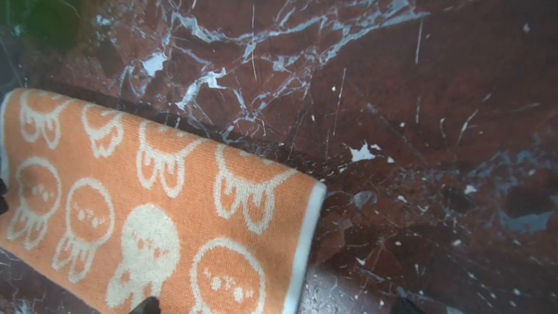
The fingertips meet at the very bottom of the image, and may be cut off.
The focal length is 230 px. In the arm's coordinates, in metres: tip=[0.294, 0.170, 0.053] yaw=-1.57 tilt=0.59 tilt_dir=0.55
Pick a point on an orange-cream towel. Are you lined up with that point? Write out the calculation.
Orange-cream towel: at (145, 210)
Going straight down, the gripper lands at: (289, 279)
Error right in the image ≈ -0.097 m
Error up in the image ≈ 0.031 m
Image right, in the arm's axes = (cos(yaw), sin(yaw)) = (cos(-1.57), sin(-1.57)) = (0.001, -1.000)
Image up, in the arm's axes = (-sin(yaw), cos(yaw)) = (1.000, 0.001)
Move = error right × image right + error up × image up = -0.097 × (0.001, -1.000) + 0.031 × (1.000, 0.001) = (0.031, 0.097) m
Target = tip + move = (0.294, 0.170) + (0.031, 0.097) = (0.325, 0.267) m
Distance to move = √(0.031² + 0.097²) = 0.102 m
Lined up (within 0.02 m)? 0.102 ≥ 0.02, so no
